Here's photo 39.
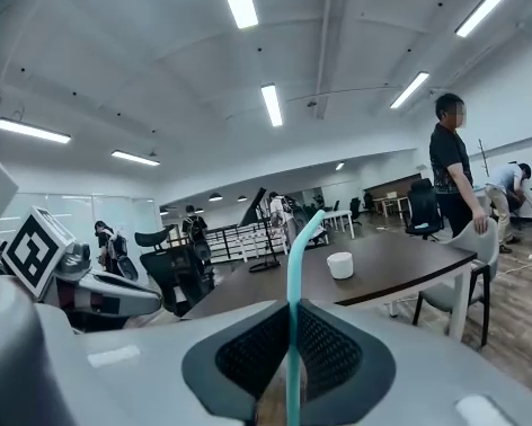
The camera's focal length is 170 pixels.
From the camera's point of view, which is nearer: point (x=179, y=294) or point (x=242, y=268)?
Point (x=242, y=268).
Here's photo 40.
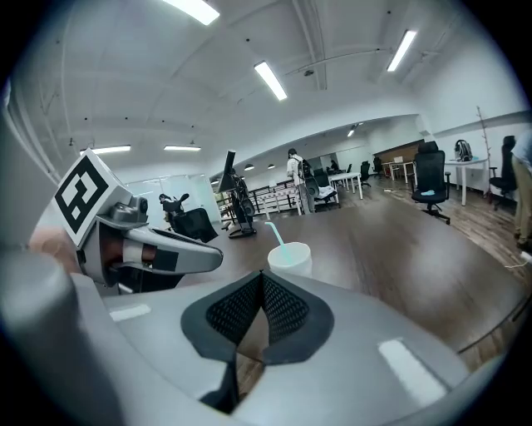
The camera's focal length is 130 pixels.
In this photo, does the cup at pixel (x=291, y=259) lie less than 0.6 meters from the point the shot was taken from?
Yes.
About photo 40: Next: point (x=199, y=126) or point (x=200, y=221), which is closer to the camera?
Point (x=200, y=221).
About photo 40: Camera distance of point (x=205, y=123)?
3.44 meters.
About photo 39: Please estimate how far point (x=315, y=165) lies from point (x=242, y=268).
3.81 meters.
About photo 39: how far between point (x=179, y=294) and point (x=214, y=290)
0.89 meters.
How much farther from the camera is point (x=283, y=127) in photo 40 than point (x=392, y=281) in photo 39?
2.99 meters.
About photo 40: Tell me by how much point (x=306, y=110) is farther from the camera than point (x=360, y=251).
2.69 meters.
